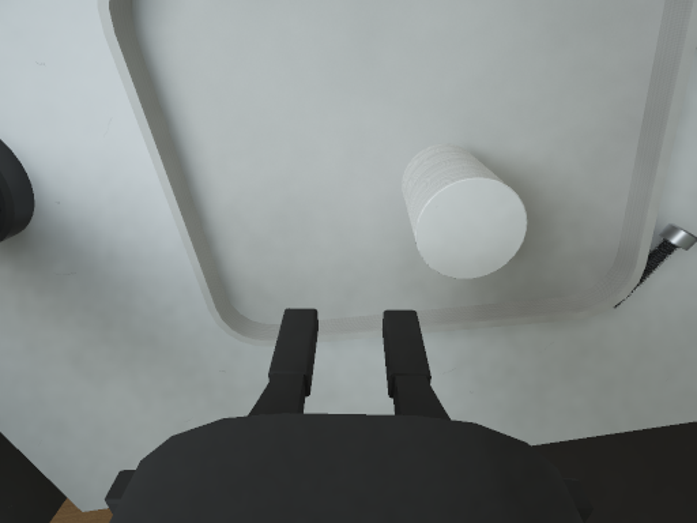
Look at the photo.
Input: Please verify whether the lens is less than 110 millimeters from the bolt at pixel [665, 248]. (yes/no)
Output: no
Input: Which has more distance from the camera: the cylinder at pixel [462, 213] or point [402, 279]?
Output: point [402, 279]
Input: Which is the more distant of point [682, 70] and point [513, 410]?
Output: point [513, 410]
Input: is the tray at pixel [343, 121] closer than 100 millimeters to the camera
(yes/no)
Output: no
